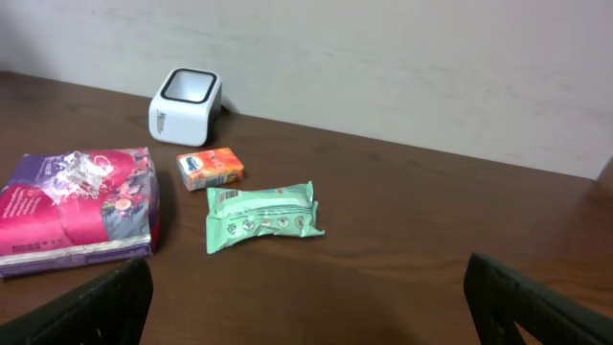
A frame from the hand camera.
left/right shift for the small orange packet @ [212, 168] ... Left by 12 cm.
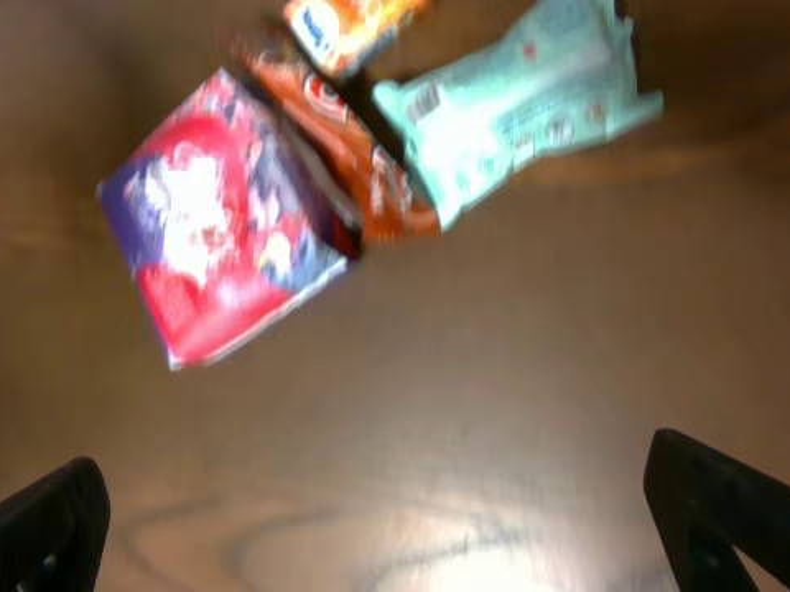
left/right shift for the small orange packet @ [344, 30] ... Left by 1 cm.
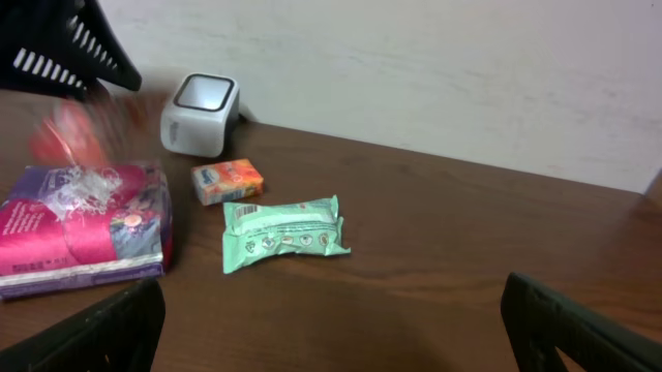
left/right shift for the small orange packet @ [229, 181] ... Left by 12 cm.
